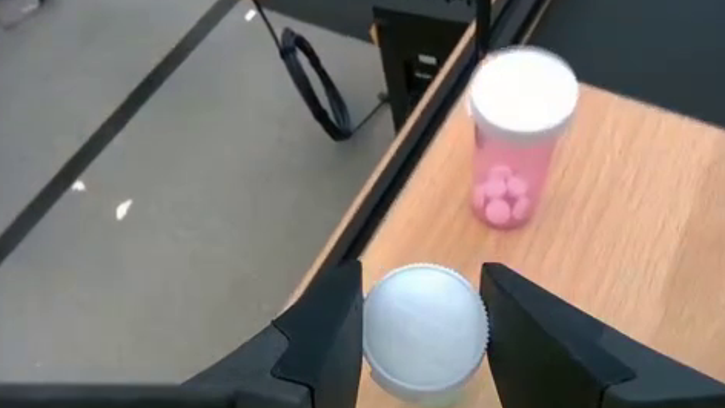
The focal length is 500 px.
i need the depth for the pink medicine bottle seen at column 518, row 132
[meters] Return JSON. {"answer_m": 0.116}
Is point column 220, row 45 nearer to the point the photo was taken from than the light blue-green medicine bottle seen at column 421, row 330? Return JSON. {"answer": false}
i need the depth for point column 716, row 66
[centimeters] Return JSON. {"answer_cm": 23.6}
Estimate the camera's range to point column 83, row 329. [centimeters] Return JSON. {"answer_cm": 116.2}
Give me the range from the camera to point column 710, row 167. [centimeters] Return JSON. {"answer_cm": 16.6}
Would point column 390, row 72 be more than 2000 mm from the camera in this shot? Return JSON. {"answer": false}
